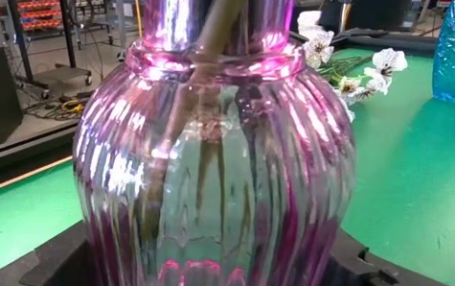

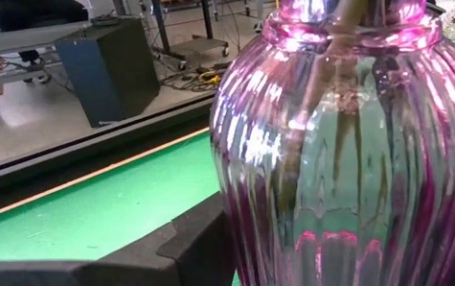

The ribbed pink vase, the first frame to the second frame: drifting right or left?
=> Right.
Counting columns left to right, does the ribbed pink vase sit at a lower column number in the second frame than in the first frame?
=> No.
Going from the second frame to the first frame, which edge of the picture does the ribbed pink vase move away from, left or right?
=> Right.
